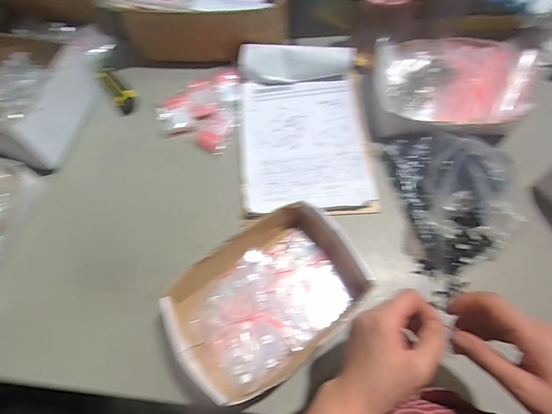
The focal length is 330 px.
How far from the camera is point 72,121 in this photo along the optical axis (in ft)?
1.919

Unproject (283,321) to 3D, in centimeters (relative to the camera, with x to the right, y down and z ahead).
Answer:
(1.0, 15.5, 44.3)

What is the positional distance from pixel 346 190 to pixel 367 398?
12.53 inches

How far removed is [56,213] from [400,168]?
0.582 metres

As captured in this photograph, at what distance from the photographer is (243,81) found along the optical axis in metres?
0.650

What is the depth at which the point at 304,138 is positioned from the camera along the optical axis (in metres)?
0.595

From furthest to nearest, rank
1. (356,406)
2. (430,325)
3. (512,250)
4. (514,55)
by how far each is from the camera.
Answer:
(514,55)
(512,250)
(430,325)
(356,406)

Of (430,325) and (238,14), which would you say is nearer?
(430,325)

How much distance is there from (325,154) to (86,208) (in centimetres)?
43.4

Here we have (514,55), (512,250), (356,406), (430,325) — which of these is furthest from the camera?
(514,55)

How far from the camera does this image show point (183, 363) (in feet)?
1.261

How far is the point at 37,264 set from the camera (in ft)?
1.728

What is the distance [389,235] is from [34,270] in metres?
0.564

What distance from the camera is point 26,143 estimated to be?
20.50 inches

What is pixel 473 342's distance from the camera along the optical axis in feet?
1.025

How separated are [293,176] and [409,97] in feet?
0.867

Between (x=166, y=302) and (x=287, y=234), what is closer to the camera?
(x=166, y=302)

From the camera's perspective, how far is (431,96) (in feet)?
1.954

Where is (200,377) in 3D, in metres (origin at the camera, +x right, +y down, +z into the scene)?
(-0.088, 0.198, 0.381)

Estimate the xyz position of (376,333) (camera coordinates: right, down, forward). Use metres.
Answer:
(0.097, 0.122, 0.317)

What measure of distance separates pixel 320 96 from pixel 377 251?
0.319m

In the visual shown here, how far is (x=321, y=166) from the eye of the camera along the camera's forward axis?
1.859 ft

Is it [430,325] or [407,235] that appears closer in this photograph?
[430,325]
